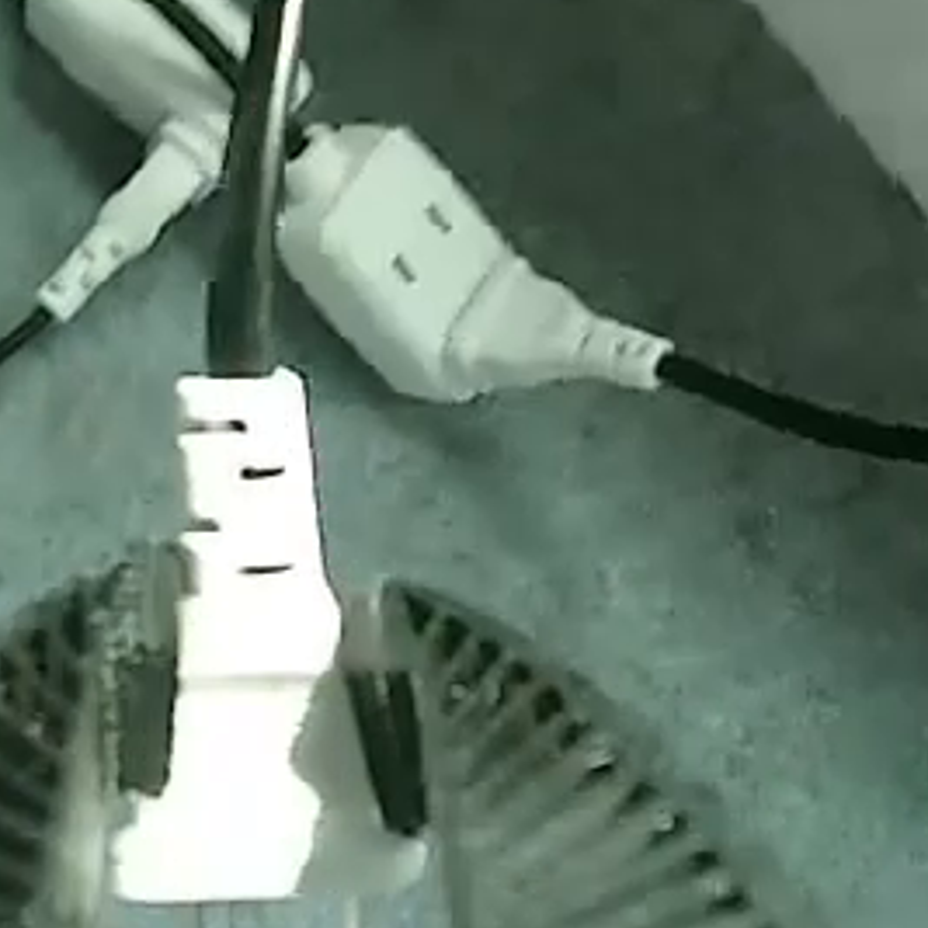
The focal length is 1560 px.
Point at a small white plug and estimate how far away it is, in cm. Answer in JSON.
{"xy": [391, 248], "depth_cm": 27.8}
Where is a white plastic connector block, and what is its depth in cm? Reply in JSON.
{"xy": [119, 53], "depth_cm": 27.0}
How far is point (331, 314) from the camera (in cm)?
29.0
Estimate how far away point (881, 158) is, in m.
0.369
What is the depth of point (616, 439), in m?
0.325
